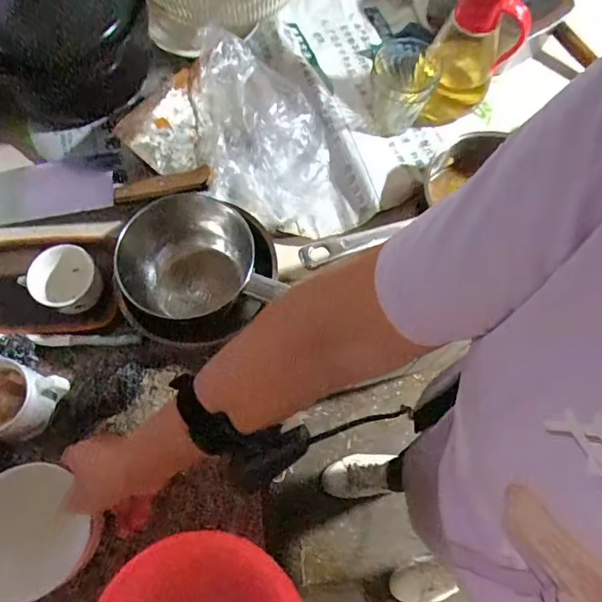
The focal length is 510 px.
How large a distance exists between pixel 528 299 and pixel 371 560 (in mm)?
1106

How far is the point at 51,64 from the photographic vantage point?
0.622 meters

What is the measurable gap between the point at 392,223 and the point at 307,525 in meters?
0.874

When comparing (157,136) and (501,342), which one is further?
(157,136)

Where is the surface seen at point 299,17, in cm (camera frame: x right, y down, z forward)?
(-0.2, -42.2, 75.4)

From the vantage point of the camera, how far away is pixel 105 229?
61.4 cm

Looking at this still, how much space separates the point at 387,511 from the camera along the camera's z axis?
1170mm

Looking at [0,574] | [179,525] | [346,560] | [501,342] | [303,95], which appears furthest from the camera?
[346,560]

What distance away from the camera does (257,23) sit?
704 mm

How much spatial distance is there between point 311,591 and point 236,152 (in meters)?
0.973

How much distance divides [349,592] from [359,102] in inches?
40.04

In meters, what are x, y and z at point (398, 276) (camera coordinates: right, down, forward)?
(0.049, -0.012, 0.253)

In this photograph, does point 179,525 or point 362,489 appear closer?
point 179,525

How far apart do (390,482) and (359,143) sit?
797mm

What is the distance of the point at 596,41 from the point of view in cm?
85.6

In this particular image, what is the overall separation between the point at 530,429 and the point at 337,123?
509mm

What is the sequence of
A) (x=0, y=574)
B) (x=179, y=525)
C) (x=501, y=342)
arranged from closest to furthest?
(x=501, y=342), (x=0, y=574), (x=179, y=525)

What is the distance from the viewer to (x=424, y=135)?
68.9 cm

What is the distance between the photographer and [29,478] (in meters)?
0.458

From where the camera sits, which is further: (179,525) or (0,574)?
(179,525)

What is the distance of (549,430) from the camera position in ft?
0.704

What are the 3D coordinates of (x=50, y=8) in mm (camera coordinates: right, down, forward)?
(-289, -338, 583)

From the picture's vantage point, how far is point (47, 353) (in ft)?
1.863
